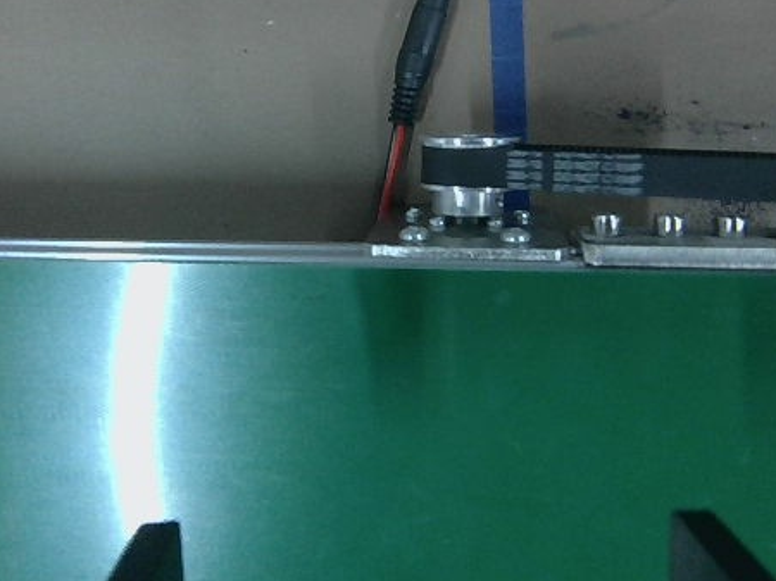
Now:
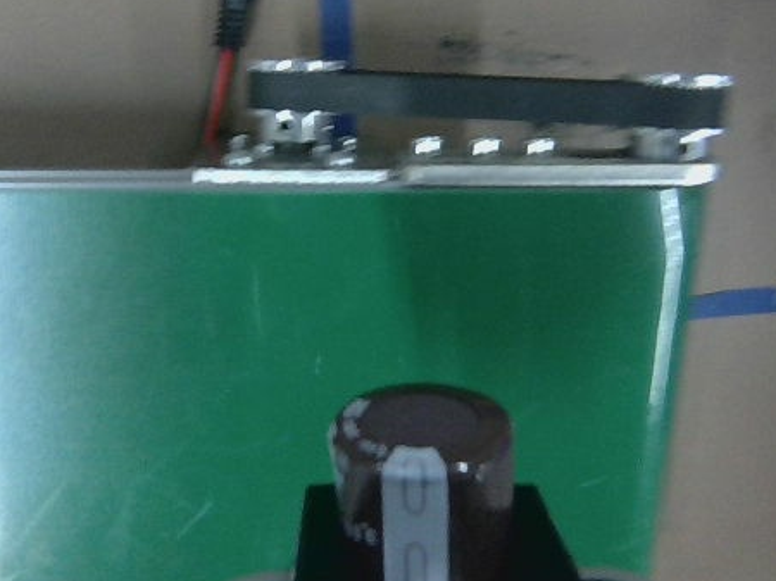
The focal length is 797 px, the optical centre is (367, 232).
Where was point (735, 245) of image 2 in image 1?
out of view
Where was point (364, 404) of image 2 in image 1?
moved
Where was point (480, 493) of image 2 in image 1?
moved
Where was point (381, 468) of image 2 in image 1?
moved
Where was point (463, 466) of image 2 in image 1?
moved
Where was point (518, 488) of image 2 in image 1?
on the gripper
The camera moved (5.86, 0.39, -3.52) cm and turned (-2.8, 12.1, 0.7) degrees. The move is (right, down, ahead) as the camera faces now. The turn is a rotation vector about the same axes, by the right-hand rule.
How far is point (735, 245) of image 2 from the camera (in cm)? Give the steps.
Same point in image 1: out of view, so can't triangulate
Estimated depth ≈ 31.9 cm
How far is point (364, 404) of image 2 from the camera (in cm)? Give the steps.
Same point in image 1: it moved, so can't triangulate
Estimated depth ≈ 14.5 cm
